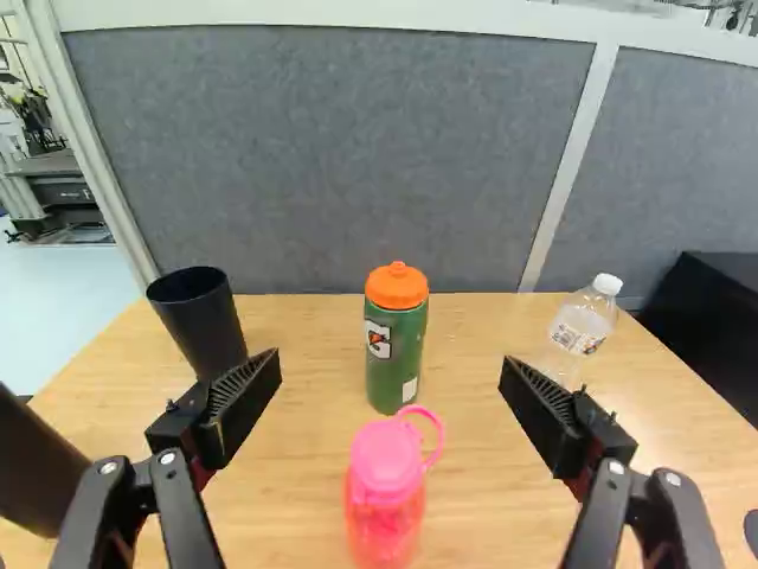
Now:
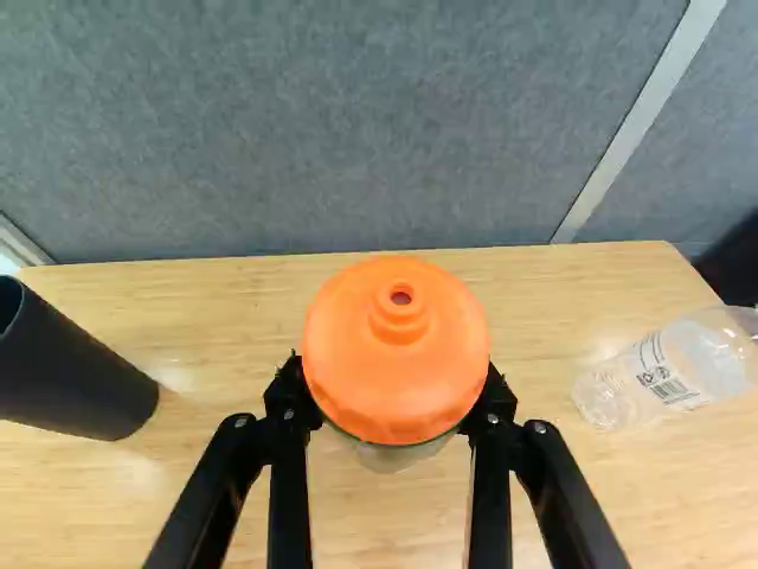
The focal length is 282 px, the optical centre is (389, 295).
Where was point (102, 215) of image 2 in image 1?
[218, 258]
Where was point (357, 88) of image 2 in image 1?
[388, 193]
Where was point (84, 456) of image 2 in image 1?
hidden
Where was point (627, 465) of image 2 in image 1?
hidden
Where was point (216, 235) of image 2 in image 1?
[286, 276]
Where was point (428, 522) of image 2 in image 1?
[429, 435]
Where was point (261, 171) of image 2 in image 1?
[326, 235]
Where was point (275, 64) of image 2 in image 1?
[347, 181]
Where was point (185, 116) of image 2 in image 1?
[292, 203]
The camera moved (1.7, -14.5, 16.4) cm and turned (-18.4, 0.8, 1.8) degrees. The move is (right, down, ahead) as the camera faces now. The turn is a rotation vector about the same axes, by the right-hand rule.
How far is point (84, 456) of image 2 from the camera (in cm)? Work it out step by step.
Match in image 1: hidden, so can't triangulate
Depth by eye ≈ 26.8 cm
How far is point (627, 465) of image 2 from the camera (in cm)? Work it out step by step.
Match in image 1: hidden, so can't triangulate
Depth by eye ≈ 27.6 cm
